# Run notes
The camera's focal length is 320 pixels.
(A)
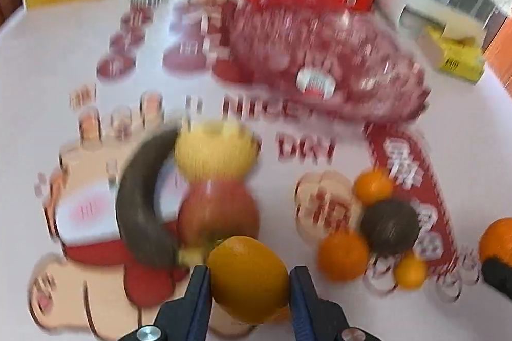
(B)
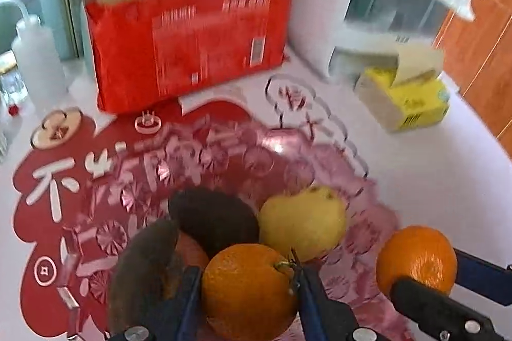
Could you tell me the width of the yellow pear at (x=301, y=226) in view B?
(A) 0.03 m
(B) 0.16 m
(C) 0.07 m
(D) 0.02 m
C
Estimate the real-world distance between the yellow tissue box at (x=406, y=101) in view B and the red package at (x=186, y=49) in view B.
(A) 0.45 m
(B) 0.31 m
B
